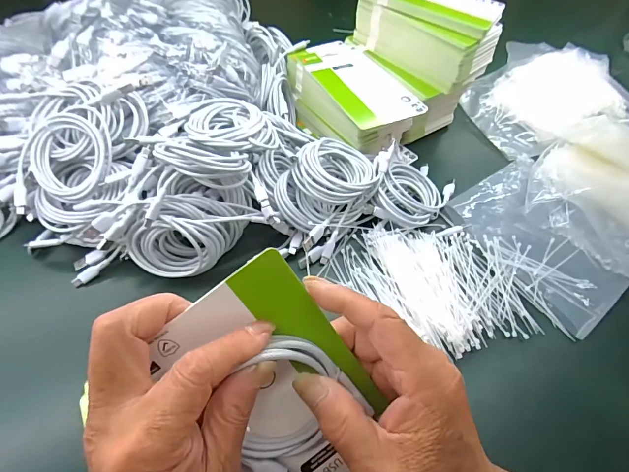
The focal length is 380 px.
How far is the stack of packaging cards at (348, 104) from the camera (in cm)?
55.0
